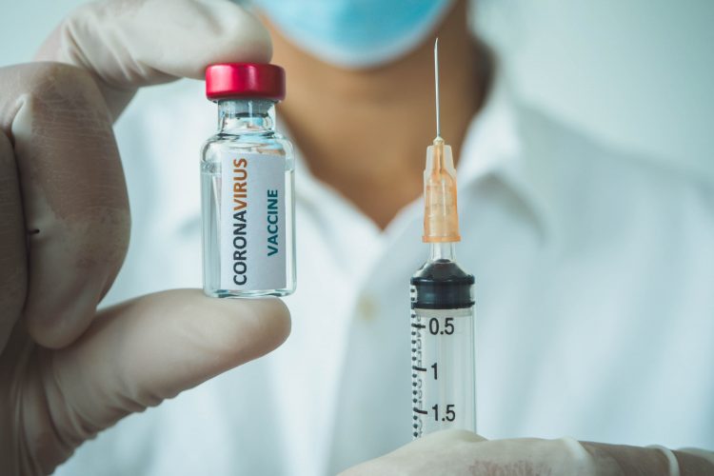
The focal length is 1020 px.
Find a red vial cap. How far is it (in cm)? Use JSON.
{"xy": [245, 81], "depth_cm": 16.1}
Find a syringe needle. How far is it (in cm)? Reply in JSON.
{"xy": [437, 87], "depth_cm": 16.6}
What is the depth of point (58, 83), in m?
0.17
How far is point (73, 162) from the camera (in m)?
0.17
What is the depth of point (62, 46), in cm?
18.5
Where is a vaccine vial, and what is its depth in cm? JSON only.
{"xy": [247, 187], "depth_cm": 16.0}
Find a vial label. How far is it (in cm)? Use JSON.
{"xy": [252, 222], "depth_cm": 16.1}
